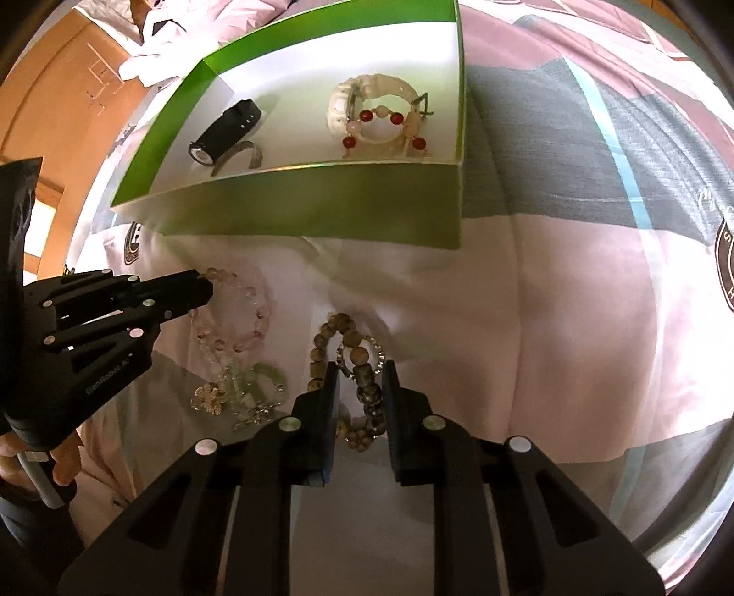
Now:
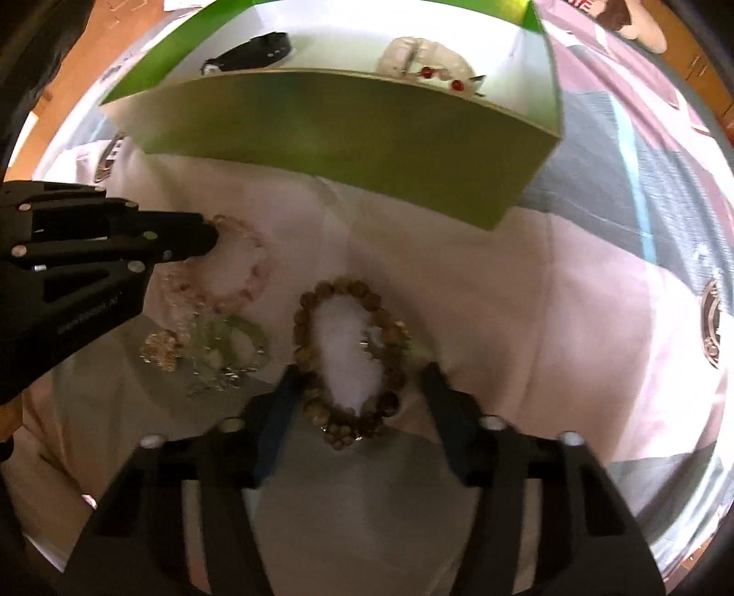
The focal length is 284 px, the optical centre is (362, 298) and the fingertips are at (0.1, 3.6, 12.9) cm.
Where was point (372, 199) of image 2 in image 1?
[348, 246]
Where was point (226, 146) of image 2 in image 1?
[224, 224]
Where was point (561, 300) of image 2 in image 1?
[539, 297]
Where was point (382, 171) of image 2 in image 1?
[348, 222]
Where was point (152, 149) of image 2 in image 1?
[167, 232]
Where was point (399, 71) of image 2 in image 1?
[343, 121]
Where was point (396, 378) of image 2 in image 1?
[372, 392]
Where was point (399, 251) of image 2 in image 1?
[376, 286]
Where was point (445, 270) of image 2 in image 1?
[417, 295]
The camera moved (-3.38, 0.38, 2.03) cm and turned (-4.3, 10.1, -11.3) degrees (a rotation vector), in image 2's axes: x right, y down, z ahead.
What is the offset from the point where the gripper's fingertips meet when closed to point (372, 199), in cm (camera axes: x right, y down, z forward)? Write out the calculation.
Same point in image 1: (348, 246)
Lens distortion: small
With the camera's turn undone = (348, 246) rotated by (4.3, -10.1, 11.3) degrees = (310, 215)
Disparity in x = 310 - 372 = -62 px
Pixels from centre = 310 - 362 = -52 px
Depth = (focal length · move right - pixels from centre · move ahead) / disparity = (284 · (-3.38) - (-52) · 2.03) / (-62) = (-959.92 - (-105.56)) / (-62) = -854.36 / (-62) = 13.8 cm
Right of the camera ≈ 0.5 cm
Down from the camera ≈ -5.1 cm
Offset = (right, down, depth) - fingertips = (0.5, -5.1, 13.8) - (0.1, 3.6, 12.9) = (0.4, -8.7, 0.9) cm
Between the fingers? no
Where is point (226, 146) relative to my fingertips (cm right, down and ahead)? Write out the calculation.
Same point in image 1: (224, 224)
Lens distortion: too large to triangulate
Depth ≈ 13.3 cm
Right of the camera ≈ -7.9 cm
Down from the camera ≈ -8.8 cm
Offset = (right, down, depth) - fingertips = (-7.9, -8.8, 13.3) - (0.1, 3.6, 12.9) = (-8.0, -12.4, 0.4) cm
Between the fingers? no
